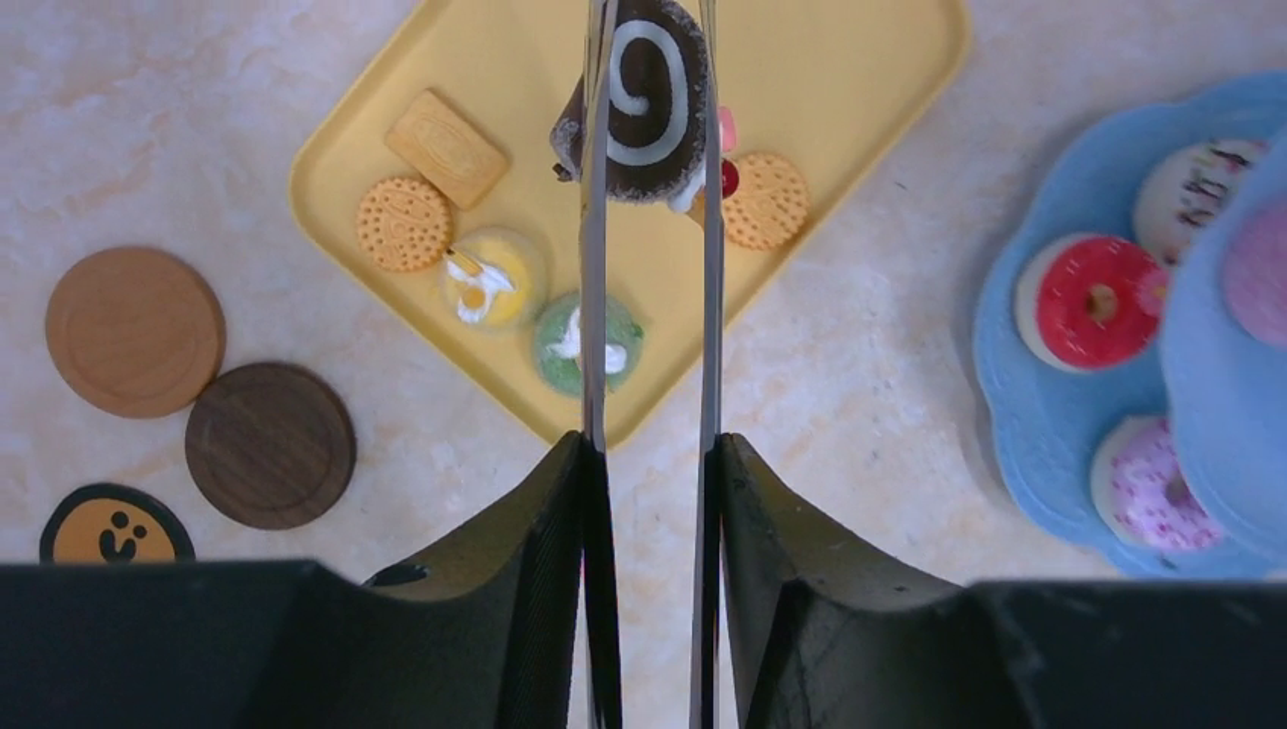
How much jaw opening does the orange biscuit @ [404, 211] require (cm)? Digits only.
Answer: 4.9
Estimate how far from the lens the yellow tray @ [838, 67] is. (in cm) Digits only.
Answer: 33.3
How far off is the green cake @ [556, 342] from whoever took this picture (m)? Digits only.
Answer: 0.314
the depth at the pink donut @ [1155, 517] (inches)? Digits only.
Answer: 12.5
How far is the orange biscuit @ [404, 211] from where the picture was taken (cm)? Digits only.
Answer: 32.8
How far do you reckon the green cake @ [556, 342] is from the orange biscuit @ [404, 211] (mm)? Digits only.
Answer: 104
